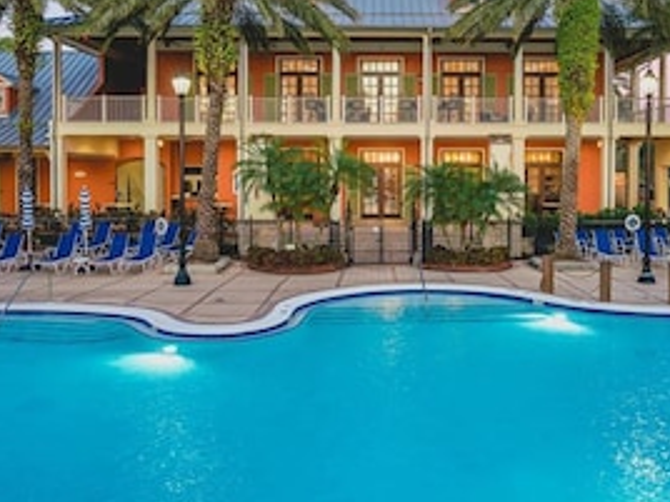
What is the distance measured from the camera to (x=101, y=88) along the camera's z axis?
99.2 ft

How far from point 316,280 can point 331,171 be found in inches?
128

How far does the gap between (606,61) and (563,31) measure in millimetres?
6607

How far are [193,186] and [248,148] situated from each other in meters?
10.6

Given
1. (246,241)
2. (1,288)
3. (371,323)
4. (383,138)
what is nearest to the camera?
(371,323)

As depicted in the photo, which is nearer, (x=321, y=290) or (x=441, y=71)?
(x=321, y=290)

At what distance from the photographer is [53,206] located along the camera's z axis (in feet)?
84.2

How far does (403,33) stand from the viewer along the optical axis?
82.4 ft

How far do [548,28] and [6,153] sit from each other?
902 inches

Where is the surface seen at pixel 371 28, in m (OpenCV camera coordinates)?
(1.35, -8.08, 24.81)

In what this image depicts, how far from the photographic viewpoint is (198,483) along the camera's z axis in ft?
24.5

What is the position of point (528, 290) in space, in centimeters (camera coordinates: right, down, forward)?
(438, 88, 1563)

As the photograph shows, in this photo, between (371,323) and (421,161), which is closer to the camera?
(371,323)

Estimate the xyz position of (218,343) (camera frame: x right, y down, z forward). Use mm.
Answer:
(-1898, 1506, 12229)

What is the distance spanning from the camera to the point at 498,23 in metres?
20.3

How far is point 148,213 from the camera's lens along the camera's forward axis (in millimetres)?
24569

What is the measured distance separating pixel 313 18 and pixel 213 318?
33.8 feet

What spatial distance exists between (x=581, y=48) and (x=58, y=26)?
56.2ft

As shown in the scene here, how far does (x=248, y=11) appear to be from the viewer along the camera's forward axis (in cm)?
2266

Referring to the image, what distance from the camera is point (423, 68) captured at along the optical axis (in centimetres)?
2575

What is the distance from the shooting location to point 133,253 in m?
19.9

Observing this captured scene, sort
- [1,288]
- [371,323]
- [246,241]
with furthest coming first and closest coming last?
[246,241] → [1,288] → [371,323]

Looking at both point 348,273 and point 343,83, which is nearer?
point 348,273
